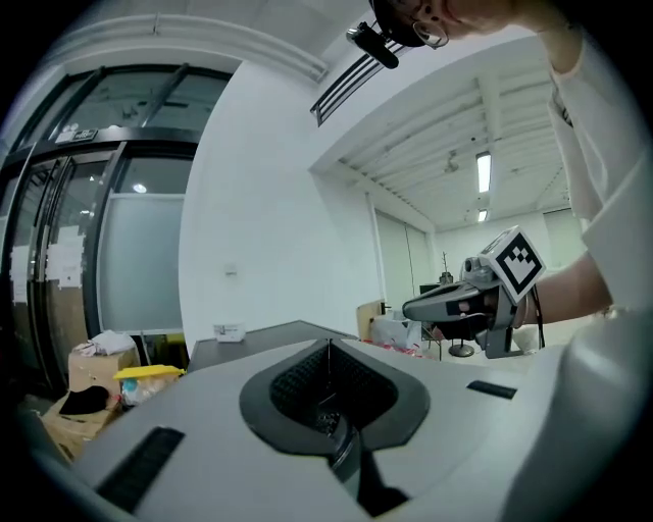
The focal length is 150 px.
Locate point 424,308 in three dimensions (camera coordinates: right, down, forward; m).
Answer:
(0.134, 0.059, 0.180)

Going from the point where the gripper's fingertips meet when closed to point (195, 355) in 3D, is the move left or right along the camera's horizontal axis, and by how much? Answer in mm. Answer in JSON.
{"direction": "left", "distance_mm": 507}

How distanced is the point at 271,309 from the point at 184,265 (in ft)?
2.491

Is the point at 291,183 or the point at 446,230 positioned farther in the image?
the point at 446,230

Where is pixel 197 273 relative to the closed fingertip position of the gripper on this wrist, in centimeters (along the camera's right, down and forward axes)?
(-92.4, 1.3, 80.7)

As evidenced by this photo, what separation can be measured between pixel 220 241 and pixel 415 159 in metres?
2.664

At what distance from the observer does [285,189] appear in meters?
1.446

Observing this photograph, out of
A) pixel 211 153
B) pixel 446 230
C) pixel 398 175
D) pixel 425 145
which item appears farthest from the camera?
pixel 446 230

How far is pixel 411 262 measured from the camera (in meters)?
3.813

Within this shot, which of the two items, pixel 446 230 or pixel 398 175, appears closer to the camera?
pixel 398 175

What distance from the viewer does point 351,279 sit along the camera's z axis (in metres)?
1.903

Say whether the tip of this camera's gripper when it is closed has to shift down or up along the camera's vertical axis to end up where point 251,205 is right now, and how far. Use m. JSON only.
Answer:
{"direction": "up", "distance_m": 0.572}

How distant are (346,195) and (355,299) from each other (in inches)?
56.96

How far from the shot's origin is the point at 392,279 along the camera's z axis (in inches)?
116.96

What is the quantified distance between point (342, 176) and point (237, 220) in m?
1.565

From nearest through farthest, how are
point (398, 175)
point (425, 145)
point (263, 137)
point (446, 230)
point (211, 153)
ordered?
point (211, 153)
point (263, 137)
point (425, 145)
point (398, 175)
point (446, 230)

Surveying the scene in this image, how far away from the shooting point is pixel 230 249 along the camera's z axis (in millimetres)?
1082

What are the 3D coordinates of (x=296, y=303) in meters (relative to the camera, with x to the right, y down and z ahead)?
(-0.264, 0.361, 1.387)

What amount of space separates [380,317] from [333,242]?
1.222m

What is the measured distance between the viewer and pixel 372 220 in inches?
94.32

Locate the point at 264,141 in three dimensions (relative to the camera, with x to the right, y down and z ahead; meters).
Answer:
(-0.648, -1.336, 1.329)

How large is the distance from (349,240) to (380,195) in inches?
53.59

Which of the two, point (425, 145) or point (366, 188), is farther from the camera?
point (366, 188)

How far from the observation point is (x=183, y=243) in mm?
862

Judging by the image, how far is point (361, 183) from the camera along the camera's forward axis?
2242 millimetres

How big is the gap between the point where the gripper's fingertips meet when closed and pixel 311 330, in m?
0.700

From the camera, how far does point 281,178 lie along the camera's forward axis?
4.669 ft
